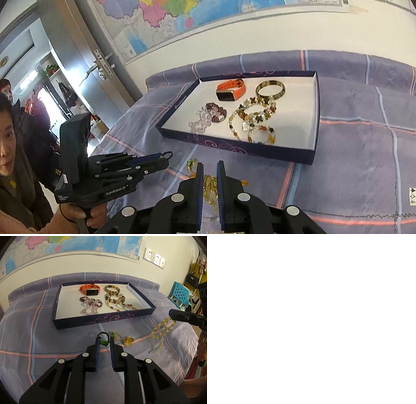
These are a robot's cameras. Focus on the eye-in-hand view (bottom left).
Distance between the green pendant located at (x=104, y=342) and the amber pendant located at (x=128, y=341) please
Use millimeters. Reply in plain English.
That's roughly 60 mm.
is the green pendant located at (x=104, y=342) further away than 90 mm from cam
Yes
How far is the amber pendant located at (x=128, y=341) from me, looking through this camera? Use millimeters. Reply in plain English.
Roughly 153 mm from the viewpoint.
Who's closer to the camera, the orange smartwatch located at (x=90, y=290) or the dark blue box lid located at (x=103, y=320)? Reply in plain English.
The dark blue box lid, I think.
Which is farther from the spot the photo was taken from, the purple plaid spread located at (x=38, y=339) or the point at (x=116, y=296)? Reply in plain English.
My answer is the point at (x=116, y=296).
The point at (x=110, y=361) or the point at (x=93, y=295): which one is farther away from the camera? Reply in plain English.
The point at (x=93, y=295) is deeper.
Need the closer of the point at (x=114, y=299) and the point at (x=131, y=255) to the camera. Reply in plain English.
The point at (x=114, y=299) is the nearer one.
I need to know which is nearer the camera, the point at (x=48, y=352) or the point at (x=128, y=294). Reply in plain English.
That's the point at (x=48, y=352).
